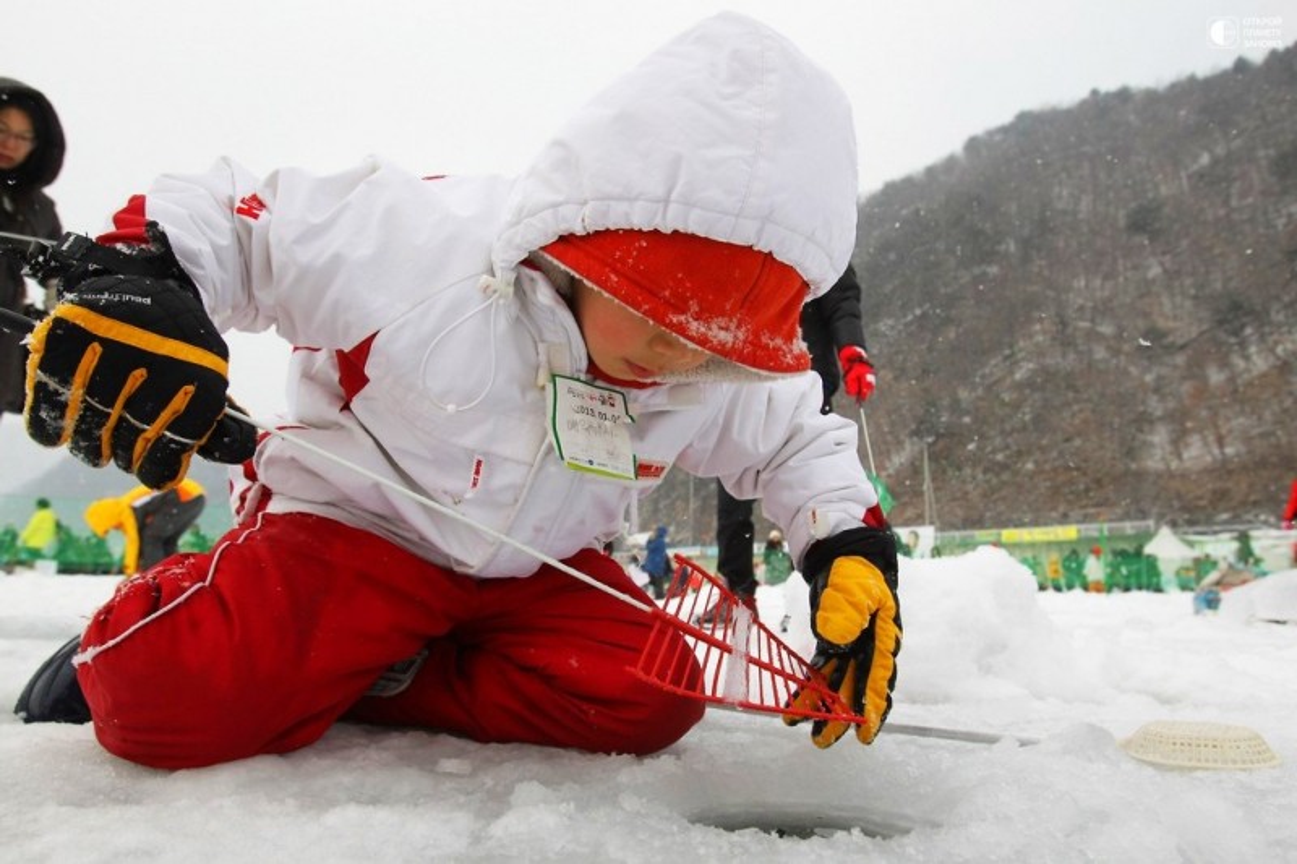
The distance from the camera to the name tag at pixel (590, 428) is 77 centimetres.
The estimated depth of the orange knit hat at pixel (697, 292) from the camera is 70 centimetres.
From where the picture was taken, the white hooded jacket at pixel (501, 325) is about 76 centimetres away.
